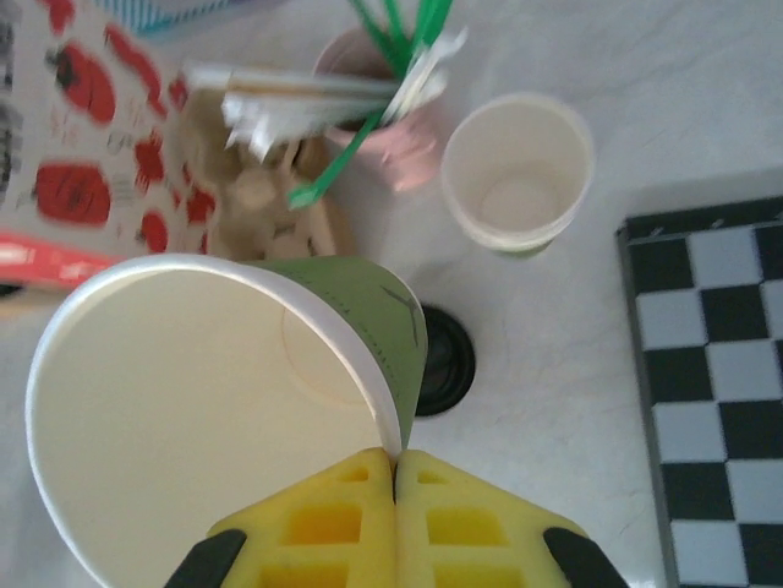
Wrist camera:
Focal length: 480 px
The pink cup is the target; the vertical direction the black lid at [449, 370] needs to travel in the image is up.
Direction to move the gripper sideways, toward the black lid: right.
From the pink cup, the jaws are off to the left as seen in the photo.
